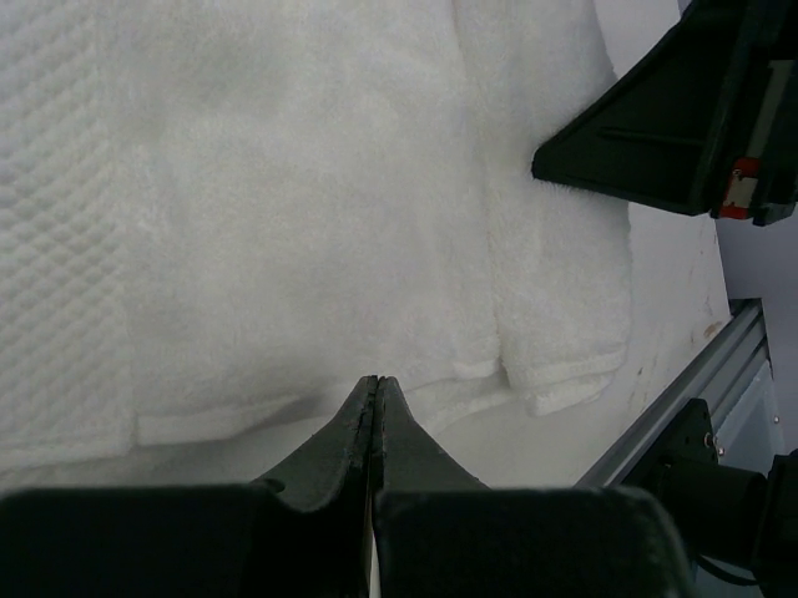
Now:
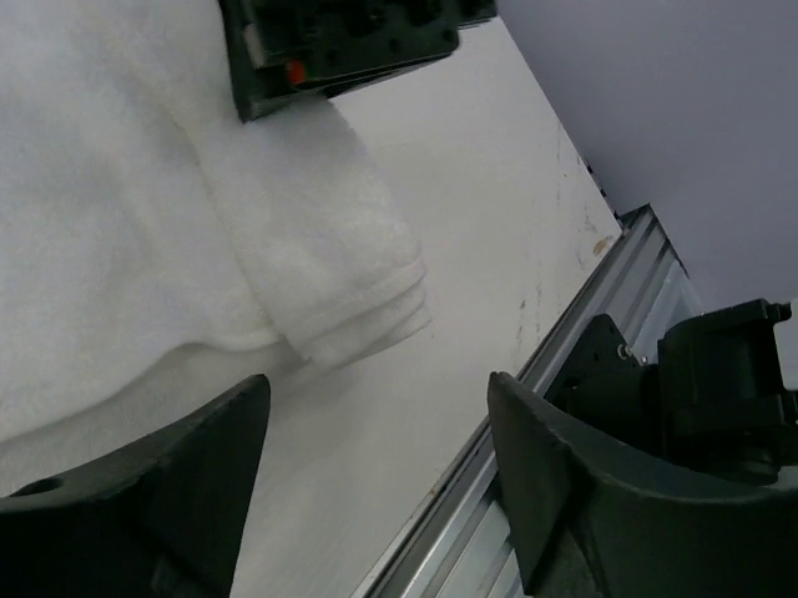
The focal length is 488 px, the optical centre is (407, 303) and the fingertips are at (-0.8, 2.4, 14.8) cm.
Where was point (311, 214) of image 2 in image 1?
[580, 280]
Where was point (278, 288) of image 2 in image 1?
[535, 330]
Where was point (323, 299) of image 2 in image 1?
[571, 352]
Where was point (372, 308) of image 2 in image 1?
[601, 371]
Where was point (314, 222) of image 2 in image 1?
[581, 288]
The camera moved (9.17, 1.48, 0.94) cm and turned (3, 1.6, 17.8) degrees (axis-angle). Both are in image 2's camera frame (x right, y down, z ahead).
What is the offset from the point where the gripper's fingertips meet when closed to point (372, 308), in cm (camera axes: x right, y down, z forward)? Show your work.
Same point in image 1: (601, 371)
Lens distortion: small
Corrected for the turn = (601, 371) rotated by (-3, -1.6, -17.8) degrees = (602, 336)
Shift in x = 602 - 372 = 230 px
Pixels from centre = 602 - 407 = 195 px
Depth = (focal length * move right - pixels from centre * move ahead) / shift = (488 * 9.17 - 195 * 0.94) / 230 = (4474.96 - 183.3) / 230 = 4291.66 / 230 = 18.7 cm
Right of the camera = (x - centre x) * depth / focal length = (372 - 407) * 18.7 / 488 = -1.3 cm
Down from the camera = (y - centre y) * depth / focal length = (308 - 303) * 18.7 / 488 = 0.2 cm
From the fingertips = (right, down, depth) - fingertips = (-1.3, 0.2, 18.7) - (-0.8, 2.4, 14.8) = (-0.5, -2.2, 3.9) cm
Between the fingers? no
